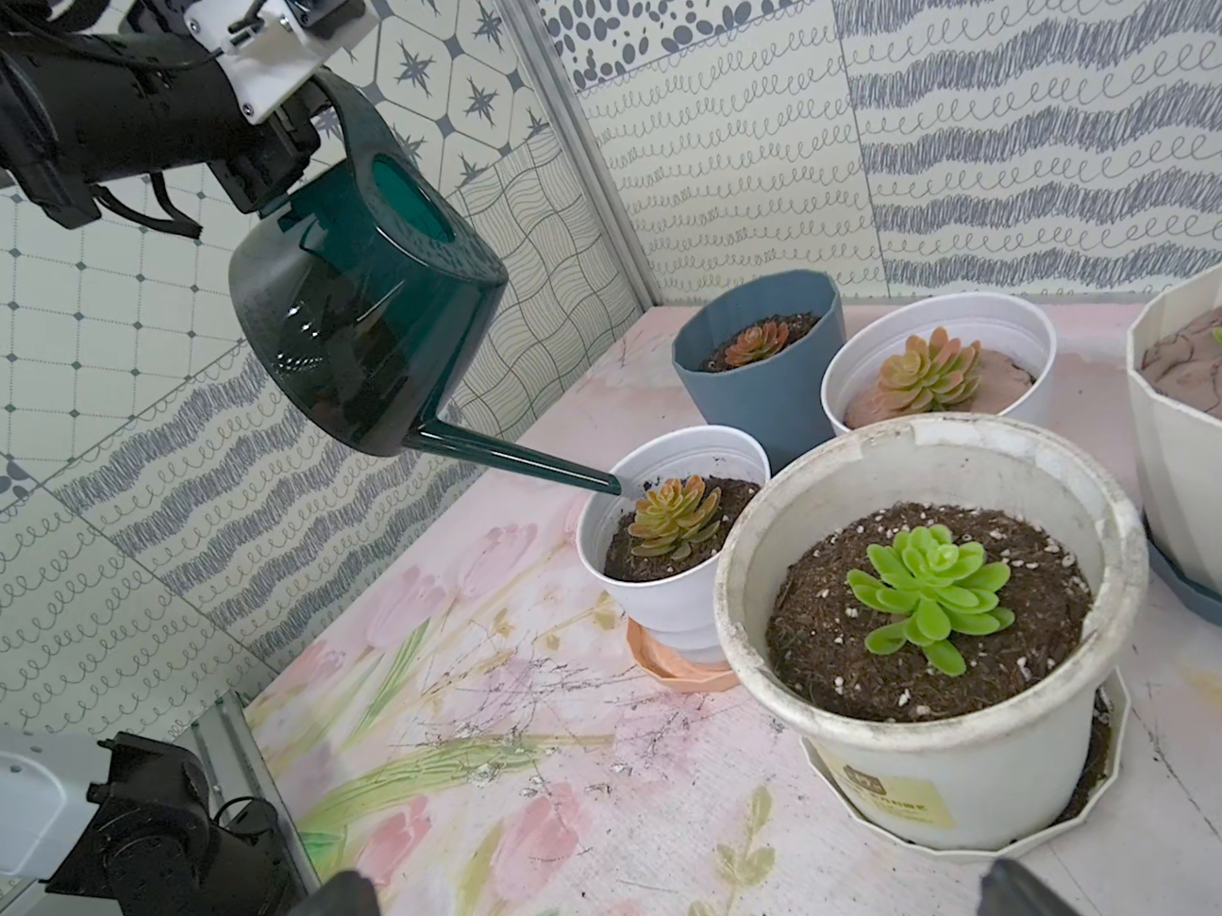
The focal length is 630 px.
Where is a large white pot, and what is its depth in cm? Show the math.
Location: (975, 777)
Edge pixels: (727, 544), (1103, 681)
Size in the image = √((1103 - 727)² + (681 - 544)²) = 400 px
Actual size ≈ 16.1 cm
Distance = focal length · actual size / size in the image = 630 · 16.1 / 400 = 25.4 cm
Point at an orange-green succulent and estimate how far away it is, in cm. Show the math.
Location: (679, 510)
Edge pixels: (670, 556), (678, 478)
Size in the image = √((678 - 670)² + (556 - 478)²) = 78 px
Actual size ≈ 4.8 cm
Distance = focal length · actual size / size in the image = 630 · 4.8 / 78 = 38.8 cm
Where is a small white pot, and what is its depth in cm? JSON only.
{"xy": [717, 451], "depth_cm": 43.9}
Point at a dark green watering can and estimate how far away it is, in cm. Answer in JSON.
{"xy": [365, 274], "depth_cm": 38.3}
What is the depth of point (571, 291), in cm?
89.9
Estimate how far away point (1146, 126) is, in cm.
47.1
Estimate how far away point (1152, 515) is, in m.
0.344
